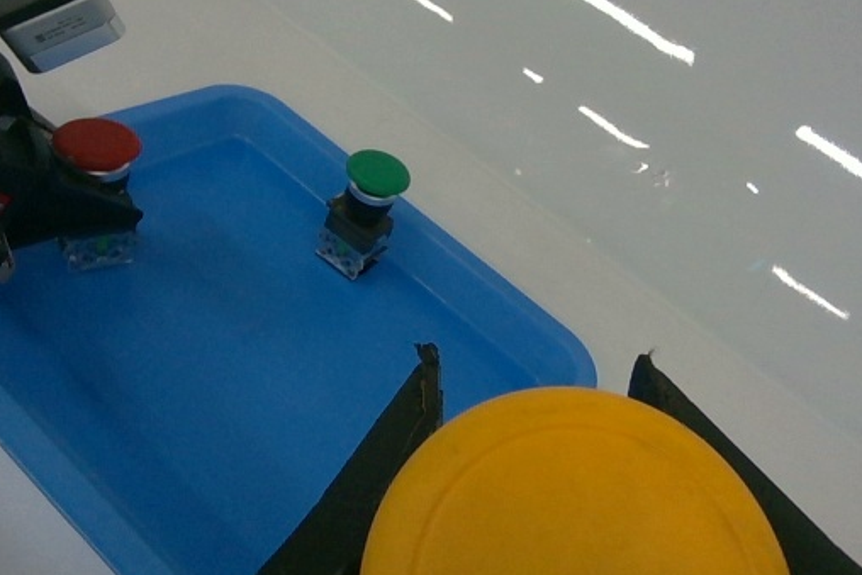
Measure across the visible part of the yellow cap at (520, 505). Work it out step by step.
Real size ≈ 3.8 cm
Edge pixels: (382, 505), (757, 505)
Size in the image = 757 − 382 = 375 px
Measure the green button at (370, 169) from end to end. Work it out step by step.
Real size ≈ 3.7 cm
Edge pixels: (349, 159), (406, 188)
Size in the image = √((406 − 349)² + (188 − 159)²) = 64 px
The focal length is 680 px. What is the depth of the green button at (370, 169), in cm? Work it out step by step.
Distance from the camera = focal length × real size / size in the image = 680 × 3.7 / 64 = 39.3 cm
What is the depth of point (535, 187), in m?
0.585
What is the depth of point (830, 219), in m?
0.511
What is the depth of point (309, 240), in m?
0.435
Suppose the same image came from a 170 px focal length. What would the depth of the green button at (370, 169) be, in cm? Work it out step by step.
Distance from the camera = focal length × real size / size in the image = 170 × 3.7 / 64 = 9.8 cm
